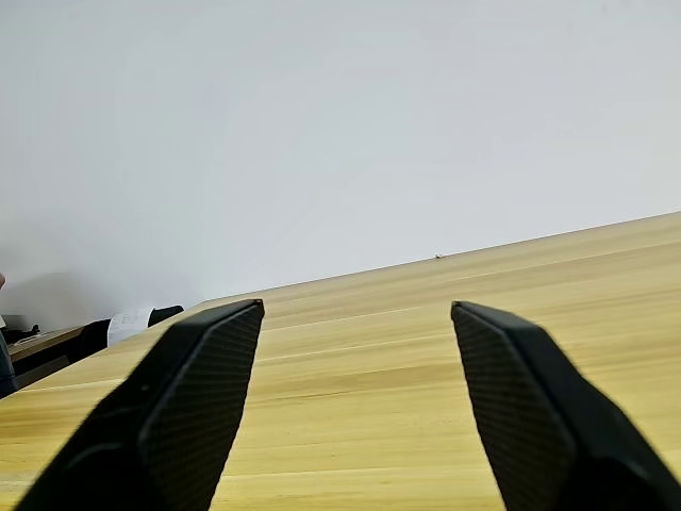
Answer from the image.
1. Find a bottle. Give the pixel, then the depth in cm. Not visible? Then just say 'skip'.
skip
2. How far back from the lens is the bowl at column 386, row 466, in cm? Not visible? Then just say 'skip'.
skip
